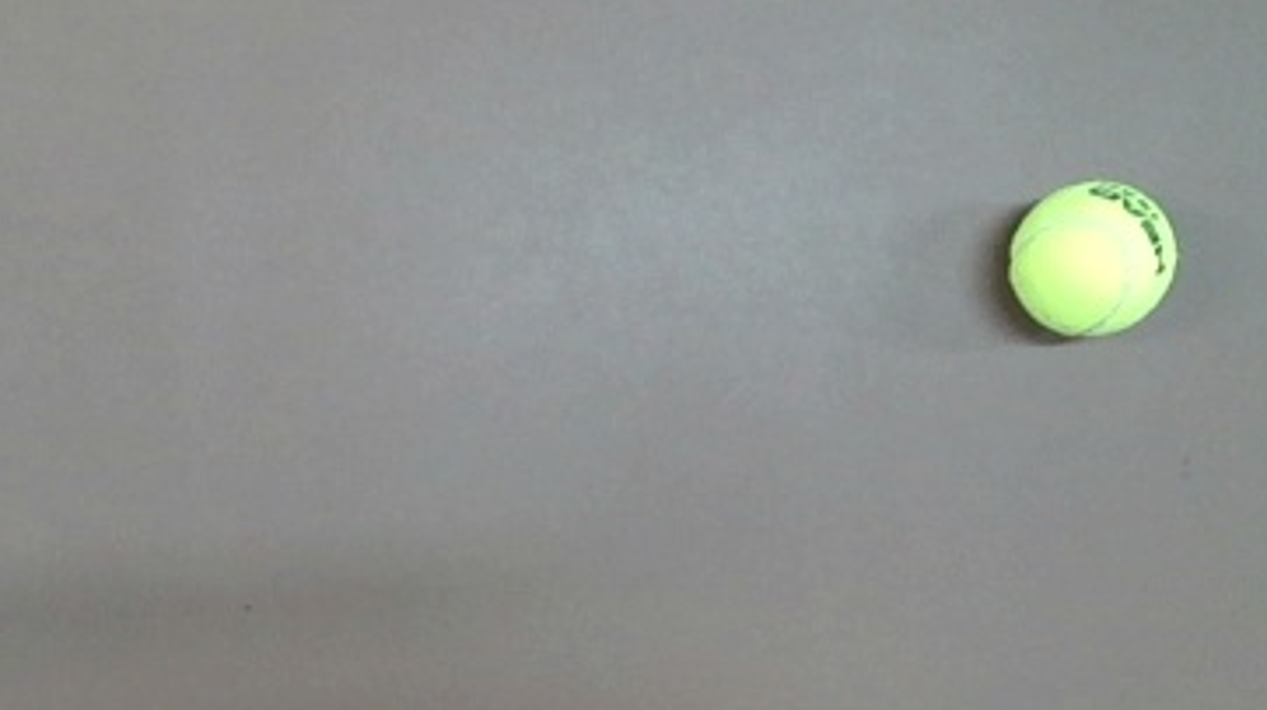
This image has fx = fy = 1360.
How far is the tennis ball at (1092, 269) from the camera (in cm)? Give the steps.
Actual size ≈ 6.3 cm
Endpoints: (1092, 183), (1092, 334)
Apparent size = 334 − 183 = 151 px
Depth = focal length × actual size / apparent size = 1360 × 6.3 / 151 = 56.7 cm
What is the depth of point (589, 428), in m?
0.636
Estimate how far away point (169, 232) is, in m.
0.631
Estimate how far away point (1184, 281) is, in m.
0.618
